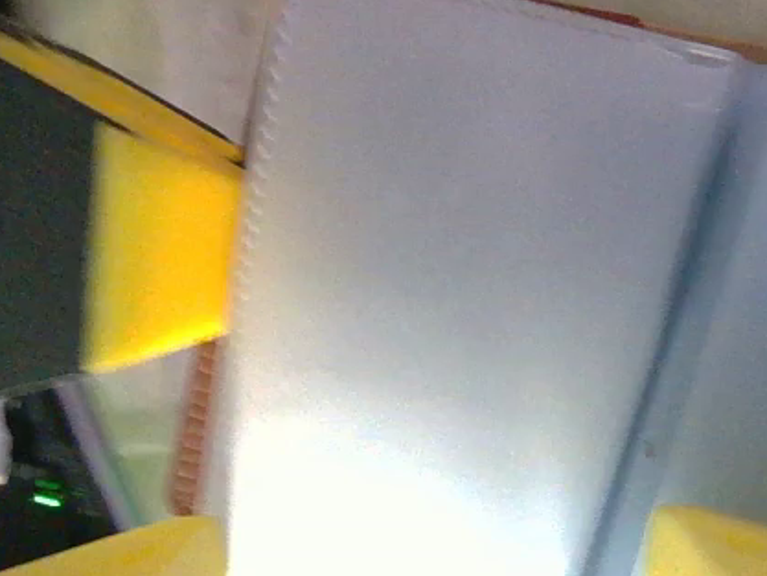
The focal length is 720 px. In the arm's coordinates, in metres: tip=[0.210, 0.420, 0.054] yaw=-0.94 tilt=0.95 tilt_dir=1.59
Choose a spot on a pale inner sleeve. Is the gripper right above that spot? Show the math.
Pale inner sleeve: at (455, 282)
Where the gripper would land: (498, 525)
Offset right in the picture: about 0.002 m
Offset up in the picture: about 0.035 m
Picture right, in the arm's axes = (cos(yaw), sin(yaw)) = (cos(-0.94), sin(-0.94)) = (0.590, -0.808)
Picture up, in the arm's axes = (-sin(yaw), cos(yaw)) = (0.808, 0.590)
Move = offset right * picture right + offset up * picture up = 0.002 * (0.590, -0.808) + 0.035 * (0.808, 0.590) = (0.029, 0.019) m
Target = tip + move = (0.210, 0.420) + (0.029, 0.019) = (0.239, 0.439) m
Length of the move = sqrt(0.029^2 + 0.019^2) = 0.035 m
Lined up (within 0.02 m)? 0.035 >= 0.02, so no
